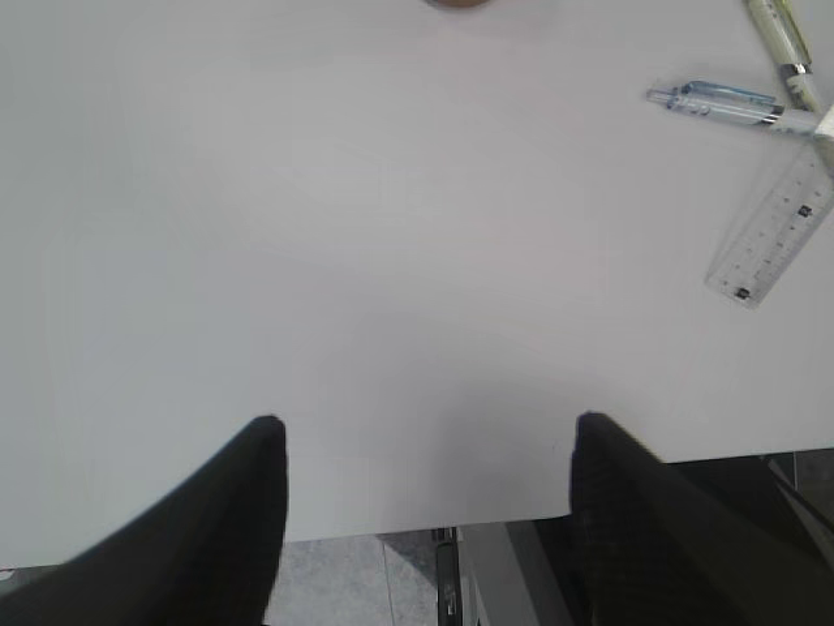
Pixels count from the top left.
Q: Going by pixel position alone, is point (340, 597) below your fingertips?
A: yes
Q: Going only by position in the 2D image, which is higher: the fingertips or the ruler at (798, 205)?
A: the ruler at (798, 205)
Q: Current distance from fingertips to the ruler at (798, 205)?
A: around 0.293 m
